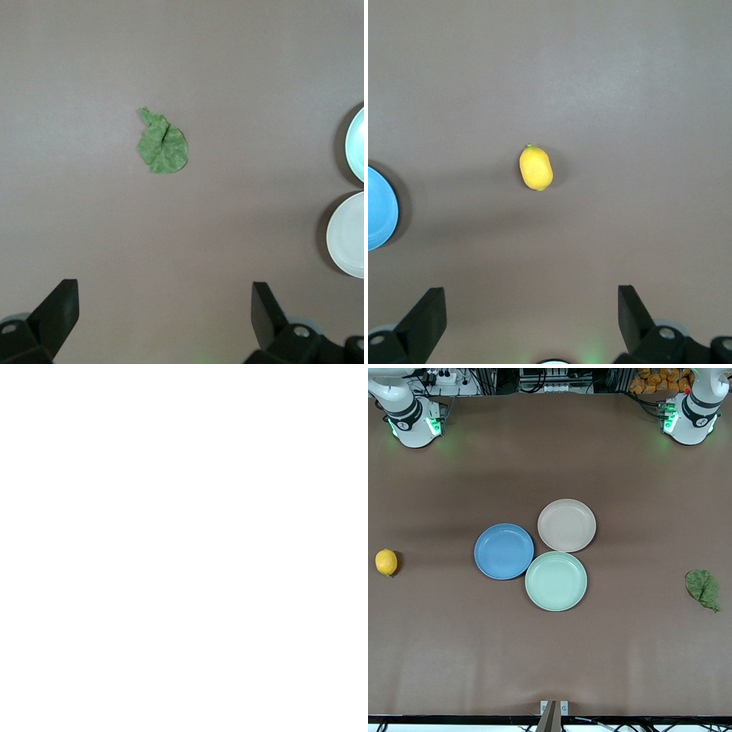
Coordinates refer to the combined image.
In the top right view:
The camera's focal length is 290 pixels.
Wrist camera up/down from the tool axis toward the lemon at (535,167): up
